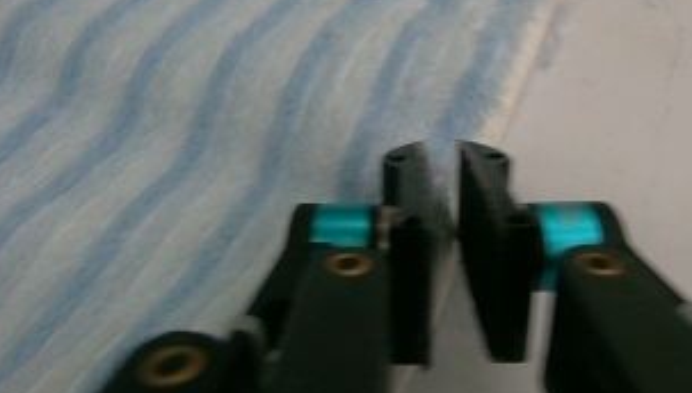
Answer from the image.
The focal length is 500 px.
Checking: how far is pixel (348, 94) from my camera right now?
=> Approx. 12.7 centimetres.
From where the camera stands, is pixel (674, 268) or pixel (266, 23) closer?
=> Pixel (674, 268).
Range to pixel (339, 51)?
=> Approx. 13.3 centimetres.
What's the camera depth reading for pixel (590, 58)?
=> Approx. 13.0 centimetres.
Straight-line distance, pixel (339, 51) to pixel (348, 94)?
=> Approx. 1.4 centimetres.
